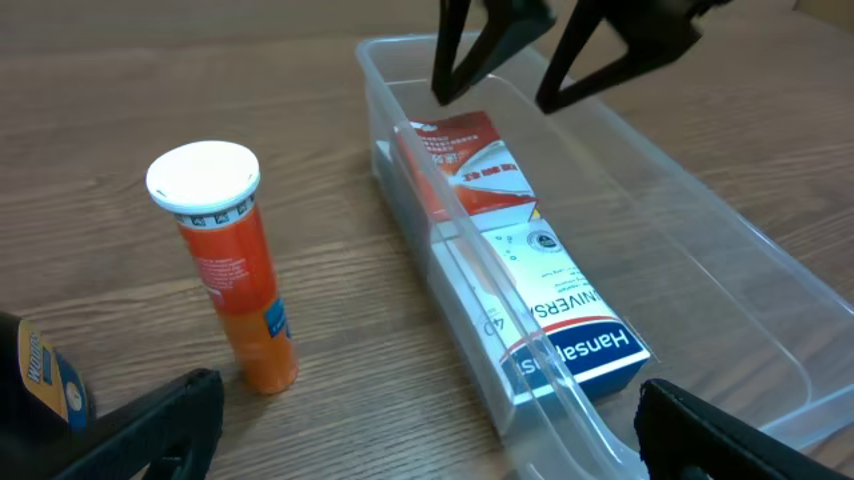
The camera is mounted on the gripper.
The left/right gap between the gripper fingers and the container at pixel (715, 307) measures 7.7 inches to the right.
The image puts the container at pixel (715, 307) at a depth of 11.5 inches.
